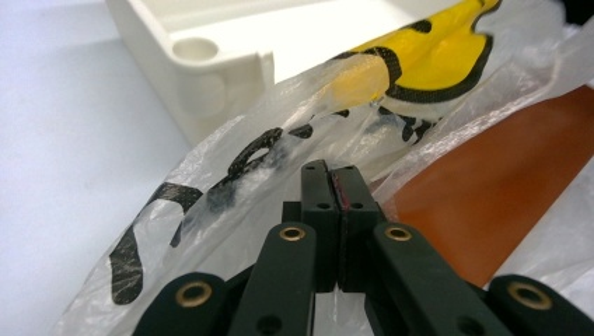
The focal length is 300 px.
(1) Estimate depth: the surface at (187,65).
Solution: ~106 mm.
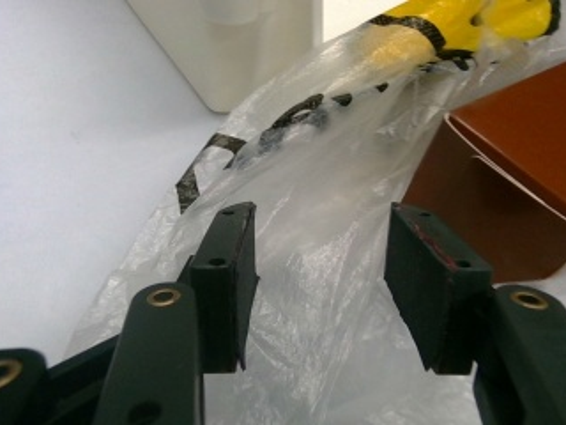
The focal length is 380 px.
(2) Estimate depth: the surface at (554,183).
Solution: ~75 mm.
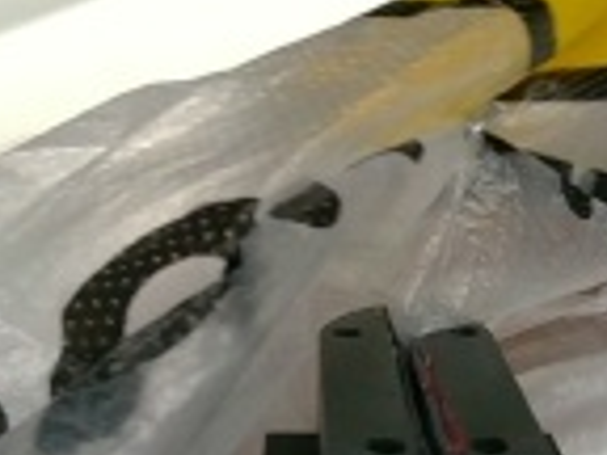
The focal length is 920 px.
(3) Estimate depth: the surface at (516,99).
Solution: ~147 mm.
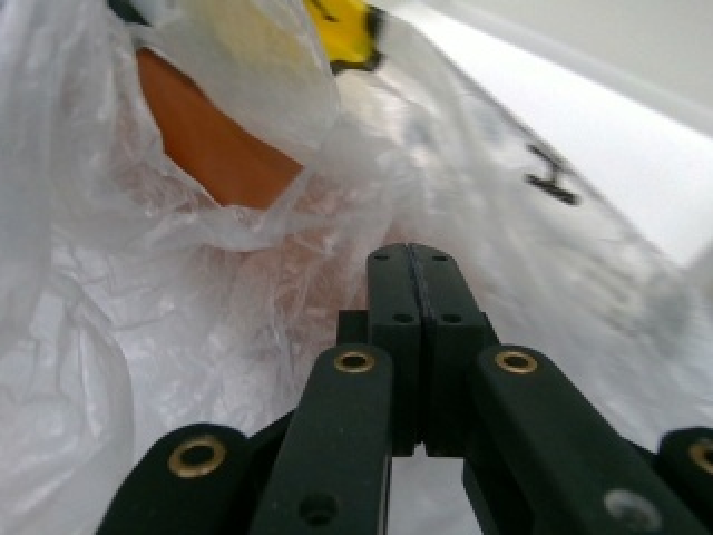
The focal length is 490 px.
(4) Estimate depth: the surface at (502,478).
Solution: ~67 mm.
